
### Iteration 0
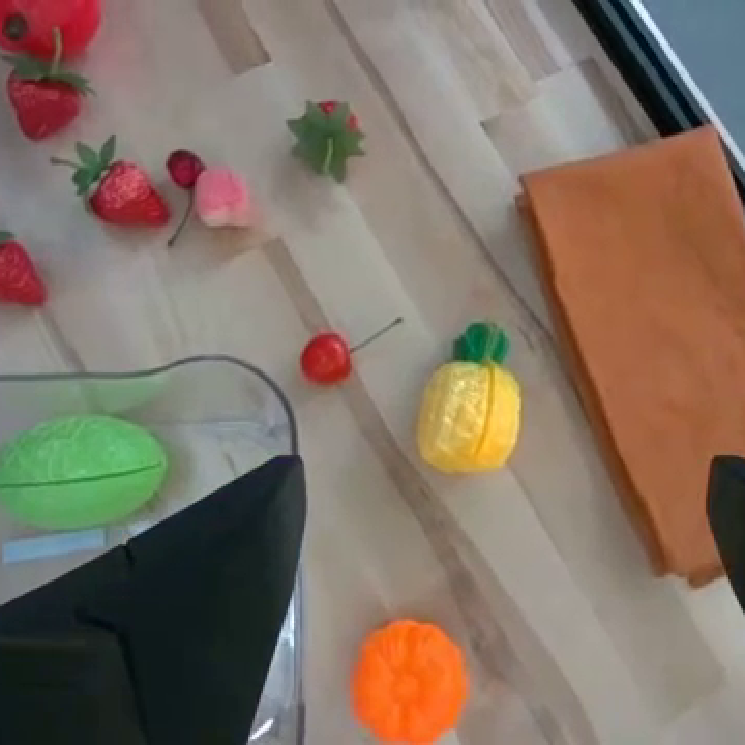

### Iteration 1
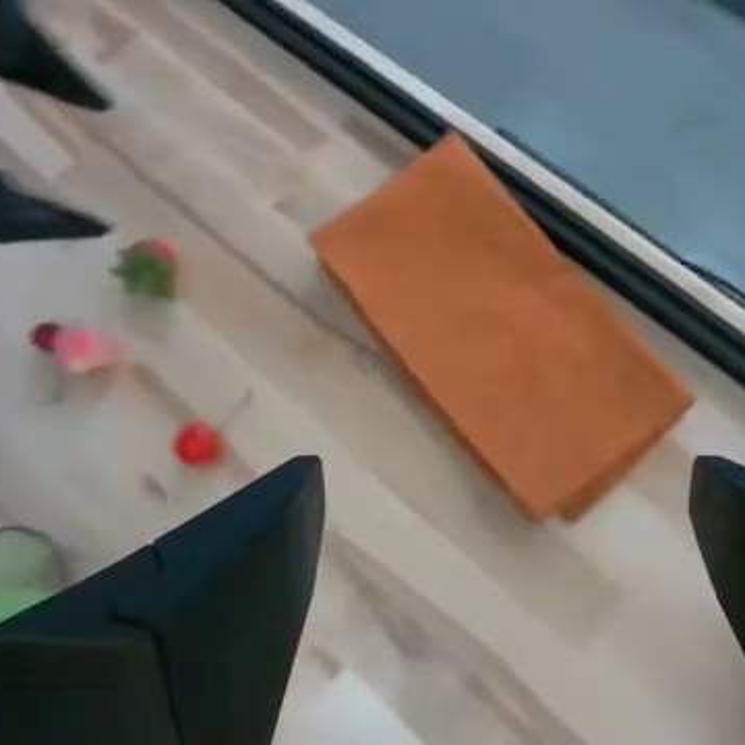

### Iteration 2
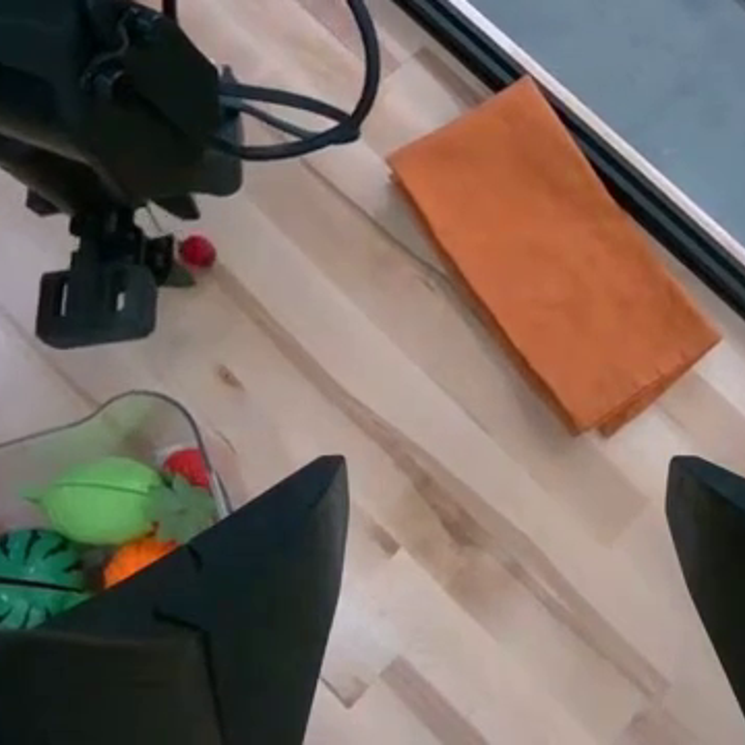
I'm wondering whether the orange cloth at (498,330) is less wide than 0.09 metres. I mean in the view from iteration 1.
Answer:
No.
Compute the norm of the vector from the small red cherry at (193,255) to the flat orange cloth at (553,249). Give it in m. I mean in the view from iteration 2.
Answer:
0.240 metres.
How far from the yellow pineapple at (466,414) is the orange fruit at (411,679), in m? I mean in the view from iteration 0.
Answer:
0.118 metres.
